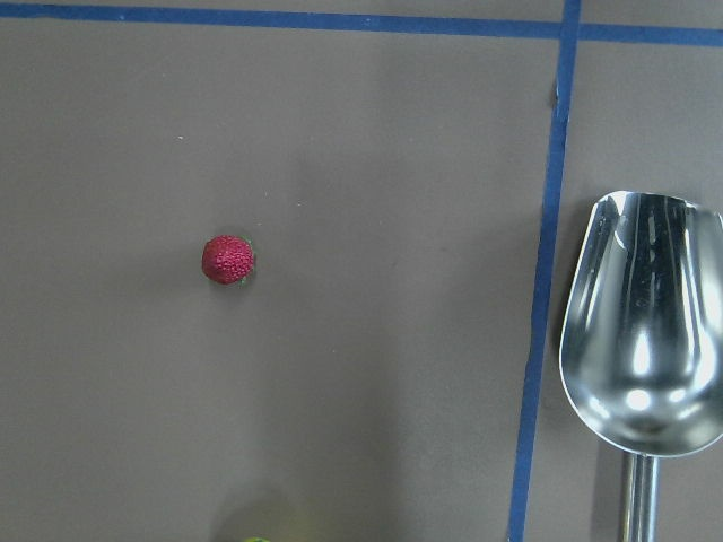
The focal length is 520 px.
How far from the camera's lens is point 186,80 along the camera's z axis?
0.341m

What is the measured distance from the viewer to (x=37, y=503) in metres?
0.368

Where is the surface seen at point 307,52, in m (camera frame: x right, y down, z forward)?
(-0.035, -0.138, 0.332)

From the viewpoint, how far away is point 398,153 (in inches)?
12.96

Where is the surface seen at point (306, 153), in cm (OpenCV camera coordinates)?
(-3.6, -7.5, 33.5)

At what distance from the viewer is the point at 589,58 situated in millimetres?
314

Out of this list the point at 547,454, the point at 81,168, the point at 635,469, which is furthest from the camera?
the point at 81,168

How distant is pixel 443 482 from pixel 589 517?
0.093 meters

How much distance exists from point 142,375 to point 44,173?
153mm

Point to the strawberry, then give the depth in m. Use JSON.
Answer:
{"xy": [229, 258], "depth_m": 0.323}

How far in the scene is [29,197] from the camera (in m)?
0.357

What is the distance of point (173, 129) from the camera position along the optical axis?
34.4cm

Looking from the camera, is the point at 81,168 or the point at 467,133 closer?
the point at 467,133

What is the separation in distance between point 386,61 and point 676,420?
0.269 m

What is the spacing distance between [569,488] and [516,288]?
0.430ft

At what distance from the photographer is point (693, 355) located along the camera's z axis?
11.54 inches

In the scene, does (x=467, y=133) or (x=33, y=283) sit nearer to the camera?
(x=467, y=133)

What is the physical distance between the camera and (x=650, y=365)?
0.297 meters
